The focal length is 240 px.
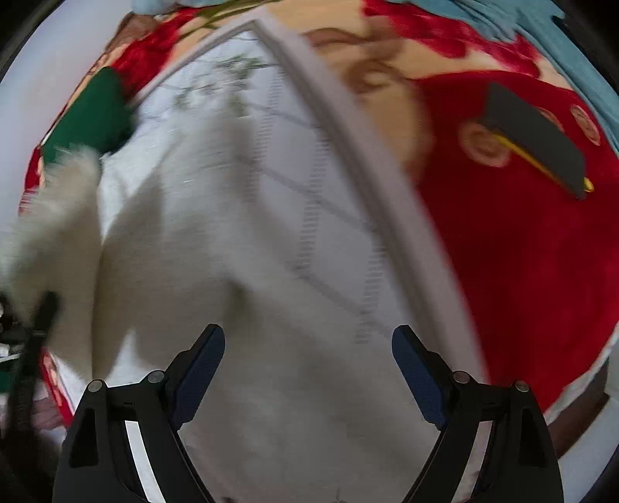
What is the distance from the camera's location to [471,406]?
52 millimetres

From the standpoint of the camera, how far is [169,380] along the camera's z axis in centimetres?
6.5

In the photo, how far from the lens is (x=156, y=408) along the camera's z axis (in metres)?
0.052

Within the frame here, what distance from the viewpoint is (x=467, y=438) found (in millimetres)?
41

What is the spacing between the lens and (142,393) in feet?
0.186

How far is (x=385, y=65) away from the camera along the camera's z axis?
0.586 feet

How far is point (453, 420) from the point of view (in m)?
0.049

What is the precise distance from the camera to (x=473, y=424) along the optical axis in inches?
1.76

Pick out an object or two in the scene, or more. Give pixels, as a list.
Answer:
- red floral blanket (503, 271)
